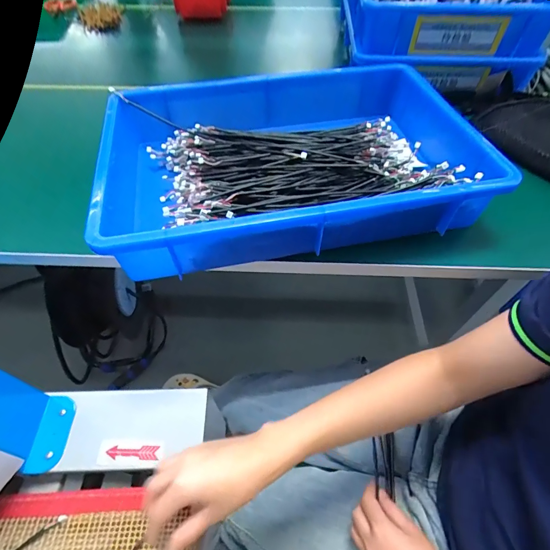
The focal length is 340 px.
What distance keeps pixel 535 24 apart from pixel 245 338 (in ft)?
3.29

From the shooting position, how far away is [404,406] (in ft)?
1.10

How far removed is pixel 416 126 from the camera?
48.3 cm

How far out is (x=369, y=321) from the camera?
3.573 ft

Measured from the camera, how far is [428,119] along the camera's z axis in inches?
18.42

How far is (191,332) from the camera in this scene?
112.2 cm

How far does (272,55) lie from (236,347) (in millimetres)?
1146

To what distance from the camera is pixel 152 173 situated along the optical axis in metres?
0.48

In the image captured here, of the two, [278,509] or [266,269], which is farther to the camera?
[278,509]

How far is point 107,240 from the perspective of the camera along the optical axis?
29.8 cm

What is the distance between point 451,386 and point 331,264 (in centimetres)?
17.0

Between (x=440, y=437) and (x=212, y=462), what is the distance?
291mm

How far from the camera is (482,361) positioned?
1.023ft

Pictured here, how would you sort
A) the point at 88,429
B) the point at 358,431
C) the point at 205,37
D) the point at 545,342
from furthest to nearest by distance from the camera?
the point at 205,37
the point at 88,429
the point at 358,431
the point at 545,342

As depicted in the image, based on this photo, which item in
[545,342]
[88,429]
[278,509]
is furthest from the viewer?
[278,509]

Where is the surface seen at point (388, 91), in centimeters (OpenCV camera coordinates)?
(17.2, -27.9, 51.0)

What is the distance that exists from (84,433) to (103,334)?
629 millimetres

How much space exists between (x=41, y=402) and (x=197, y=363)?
30.65 inches

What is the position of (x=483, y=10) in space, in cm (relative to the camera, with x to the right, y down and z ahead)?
(31.0, -39.3, 50.1)

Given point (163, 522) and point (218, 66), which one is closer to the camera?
point (163, 522)

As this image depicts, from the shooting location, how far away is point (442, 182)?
0.37m

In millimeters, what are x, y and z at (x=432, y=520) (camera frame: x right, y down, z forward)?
(182, 283, 387)

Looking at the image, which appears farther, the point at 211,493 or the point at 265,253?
the point at 265,253
